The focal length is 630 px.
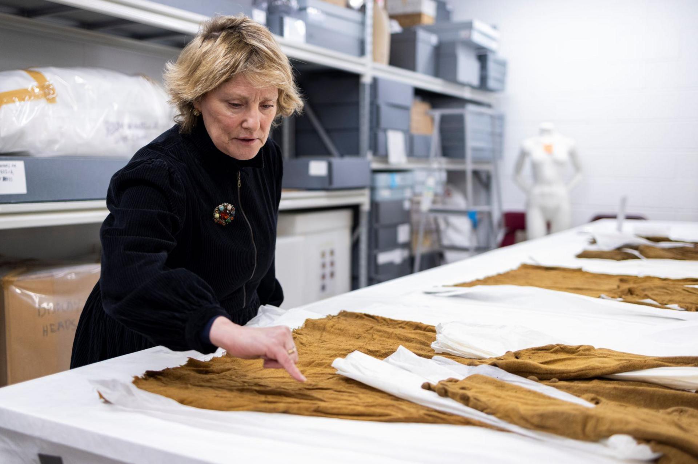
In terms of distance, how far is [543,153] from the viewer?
14.3ft

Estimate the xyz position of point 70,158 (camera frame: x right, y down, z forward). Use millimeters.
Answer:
(-804, -211, 1827)

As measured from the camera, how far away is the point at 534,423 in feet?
2.16

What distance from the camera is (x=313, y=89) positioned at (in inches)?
142

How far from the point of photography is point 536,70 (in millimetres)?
5199

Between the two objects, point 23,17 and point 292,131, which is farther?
point 292,131

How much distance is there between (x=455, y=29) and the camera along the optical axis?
13.8ft

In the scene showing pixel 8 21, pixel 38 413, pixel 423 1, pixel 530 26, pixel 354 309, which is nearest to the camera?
pixel 38 413

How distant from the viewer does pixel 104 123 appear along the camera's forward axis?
1.94m

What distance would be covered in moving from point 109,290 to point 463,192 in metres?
4.59

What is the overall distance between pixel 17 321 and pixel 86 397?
103cm

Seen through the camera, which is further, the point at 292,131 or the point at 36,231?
the point at 292,131

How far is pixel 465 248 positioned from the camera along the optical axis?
4.36 m

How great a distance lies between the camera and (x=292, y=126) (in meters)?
3.75

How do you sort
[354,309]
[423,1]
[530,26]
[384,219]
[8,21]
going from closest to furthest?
[354,309] → [8,21] → [384,219] → [423,1] → [530,26]

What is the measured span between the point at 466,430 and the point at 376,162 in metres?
3.02

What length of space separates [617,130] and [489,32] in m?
1.31

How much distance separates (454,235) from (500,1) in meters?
2.16

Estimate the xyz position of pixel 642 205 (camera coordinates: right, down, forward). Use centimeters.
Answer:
(225, -20, 486)

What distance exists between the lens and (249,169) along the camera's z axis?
3.98 feet

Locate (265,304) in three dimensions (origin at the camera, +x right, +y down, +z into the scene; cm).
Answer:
(-19, 16, 144)

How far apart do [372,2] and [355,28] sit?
0.80 feet

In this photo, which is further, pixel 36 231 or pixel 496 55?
pixel 496 55
